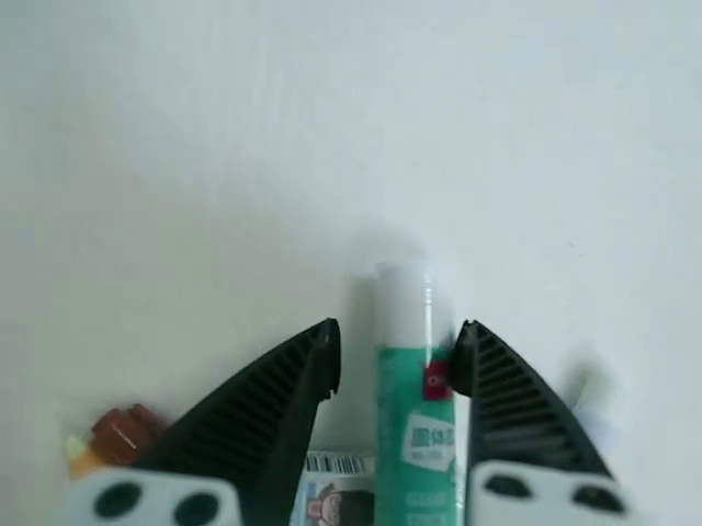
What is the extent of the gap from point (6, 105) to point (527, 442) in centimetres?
15.2

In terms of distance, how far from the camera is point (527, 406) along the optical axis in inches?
3.77

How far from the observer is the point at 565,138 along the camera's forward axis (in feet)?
0.518

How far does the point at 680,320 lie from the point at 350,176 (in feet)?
0.392

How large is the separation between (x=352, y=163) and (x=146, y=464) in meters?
0.096

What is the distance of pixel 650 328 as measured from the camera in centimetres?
16.4

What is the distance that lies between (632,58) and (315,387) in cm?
14.4

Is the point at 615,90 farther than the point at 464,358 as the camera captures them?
Yes

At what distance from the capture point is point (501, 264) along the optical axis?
6.15 inches

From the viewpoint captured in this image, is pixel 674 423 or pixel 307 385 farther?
pixel 674 423

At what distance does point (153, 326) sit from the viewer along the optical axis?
141mm

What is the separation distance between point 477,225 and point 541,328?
3.9cm

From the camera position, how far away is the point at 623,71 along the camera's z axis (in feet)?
0.525

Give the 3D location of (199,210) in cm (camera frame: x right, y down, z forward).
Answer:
(-4.7, -1.5, 14.2)

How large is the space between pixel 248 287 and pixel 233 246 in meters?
0.013

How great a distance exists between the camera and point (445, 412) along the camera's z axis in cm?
12.1

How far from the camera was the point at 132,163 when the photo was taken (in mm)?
139

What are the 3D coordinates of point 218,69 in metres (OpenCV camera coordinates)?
(-0.041, -0.055, 0.141)

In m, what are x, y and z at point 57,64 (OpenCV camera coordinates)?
(-0.083, -0.054, 0.135)

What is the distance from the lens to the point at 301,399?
4.24 inches
